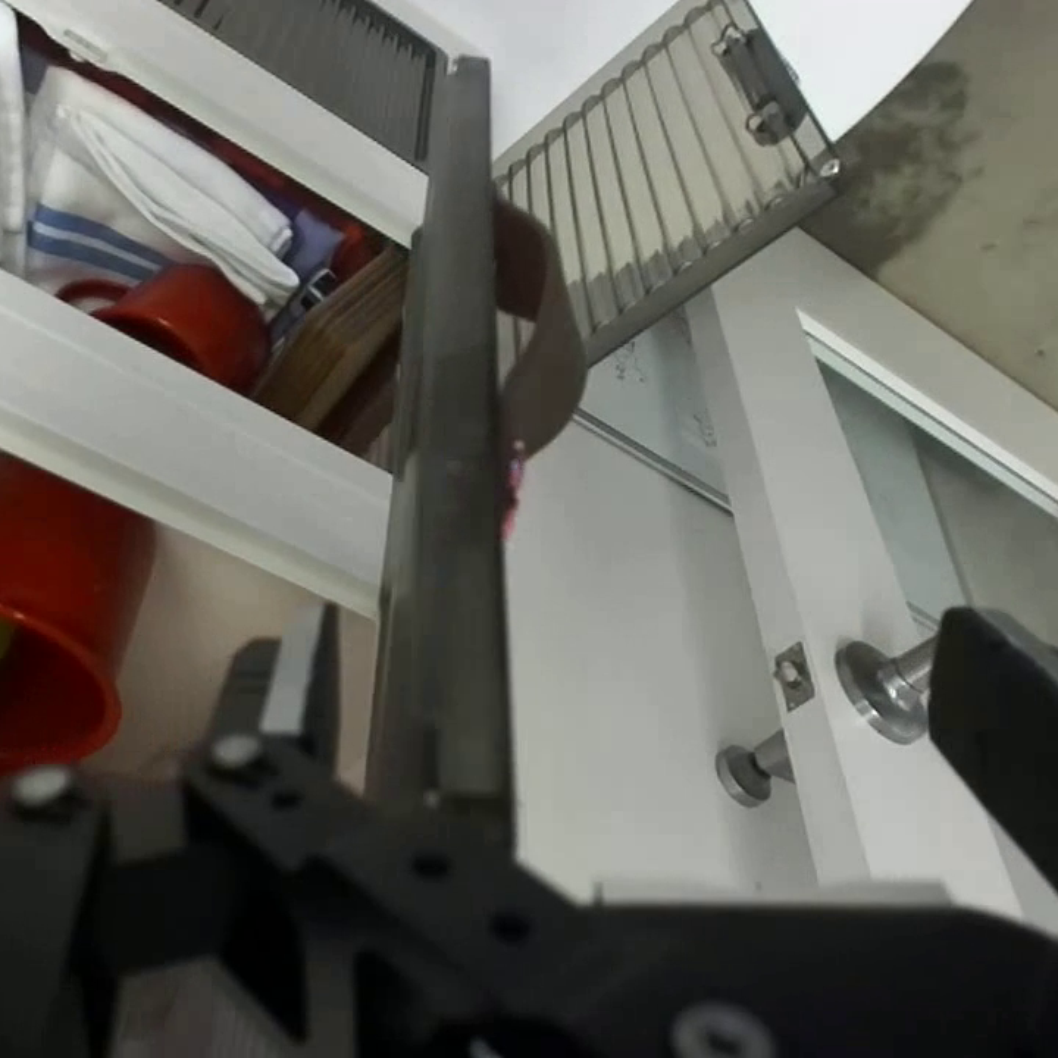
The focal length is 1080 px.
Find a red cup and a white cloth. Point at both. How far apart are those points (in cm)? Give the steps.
Red cup: pixel (34, 556), depth ≈ 33.9 cm
White cloth: pixel (138, 200), depth ≈ 52.0 cm
Difference in the image plane ≈ 16.8 cm
Depth difference = 52.0 − 33.9 = 18.1 cm
Straight-line distance = √(difference in the image plane² + depth difference²) = √(16.8² + 18.1²) = 24.7 cm
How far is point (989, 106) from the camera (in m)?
1.474
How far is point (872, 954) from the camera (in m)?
0.091
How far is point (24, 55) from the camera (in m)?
0.515
